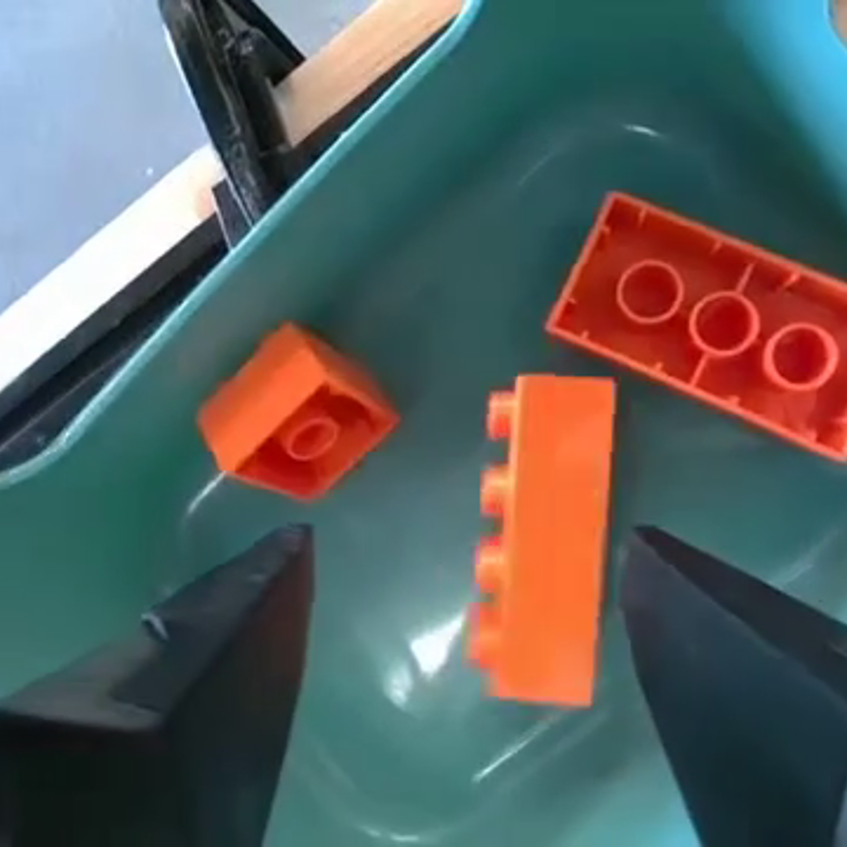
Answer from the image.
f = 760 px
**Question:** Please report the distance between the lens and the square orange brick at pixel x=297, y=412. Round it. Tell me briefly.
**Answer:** It's about 7 in away.

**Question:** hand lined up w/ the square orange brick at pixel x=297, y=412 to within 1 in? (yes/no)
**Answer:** no

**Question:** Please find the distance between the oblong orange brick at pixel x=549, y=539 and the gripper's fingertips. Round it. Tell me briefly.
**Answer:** I estimate 2 in.

